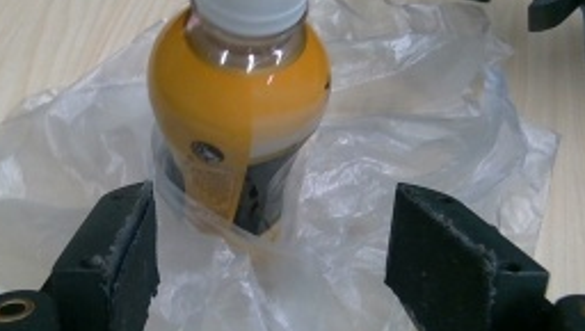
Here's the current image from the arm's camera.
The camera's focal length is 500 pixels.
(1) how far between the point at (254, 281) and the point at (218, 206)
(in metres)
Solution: About 0.034m
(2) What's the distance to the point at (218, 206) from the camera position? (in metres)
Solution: About 0.188m
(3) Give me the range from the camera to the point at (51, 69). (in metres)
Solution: About 0.299m
